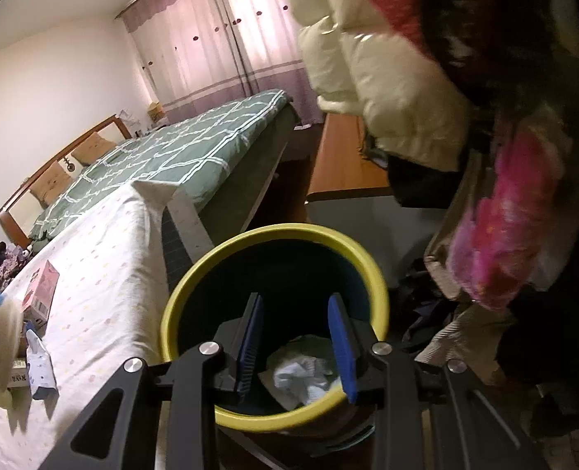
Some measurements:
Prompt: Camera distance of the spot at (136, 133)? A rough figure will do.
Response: The depth is 2.81m.

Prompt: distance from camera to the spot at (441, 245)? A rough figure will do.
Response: Maybe 0.24m.

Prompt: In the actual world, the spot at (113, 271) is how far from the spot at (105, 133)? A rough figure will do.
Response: The distance is about 3.12m.

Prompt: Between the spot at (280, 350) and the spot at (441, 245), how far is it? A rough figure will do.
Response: Roughly 0.33m in a straight line.

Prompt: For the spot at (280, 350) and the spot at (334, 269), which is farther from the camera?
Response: The spot at (280, 350), by depth.

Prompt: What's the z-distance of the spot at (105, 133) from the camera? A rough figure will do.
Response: Estimated at 2.28m.

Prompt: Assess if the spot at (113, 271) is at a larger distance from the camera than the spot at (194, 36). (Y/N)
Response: N

